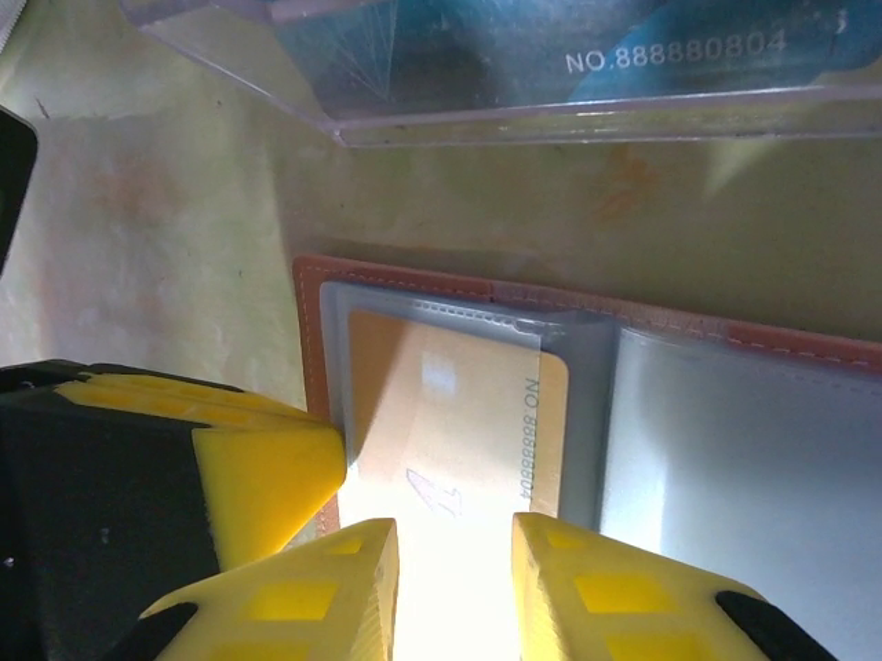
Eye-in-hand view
In this image, the teal card at (662, 35) sits on the gripper's right.
To reach the card holder at (744, 455), the hand has to go right.
From the fingertips, the distance to the tan credit card at (455, 413) comes to 2.4 cm.
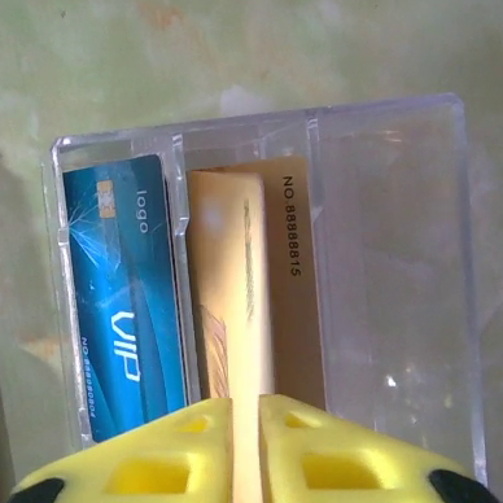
In this image, the teal-blue credit card at (123, 293) sits on the gripper's left.
From the fingertips, the distance to the tilted gold credit card at (233, 287) comes to 3.3 cm.
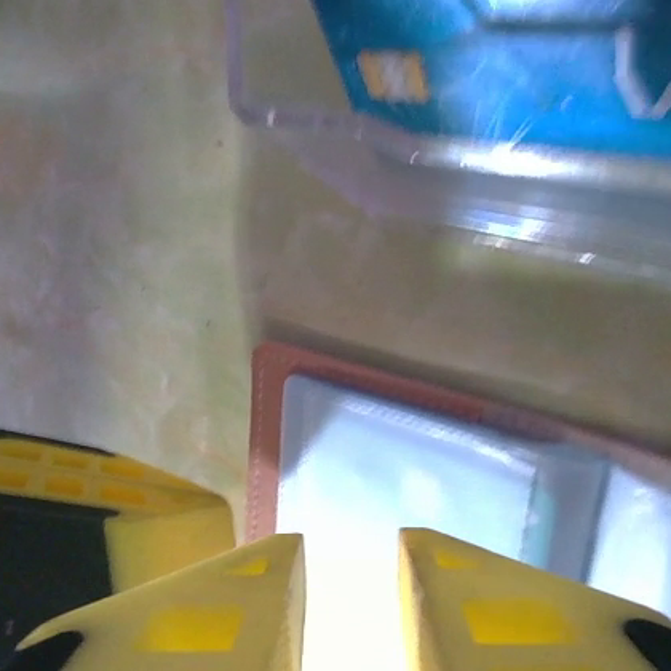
In this image, the credit card at (591, 45) sits on the gripper's right.
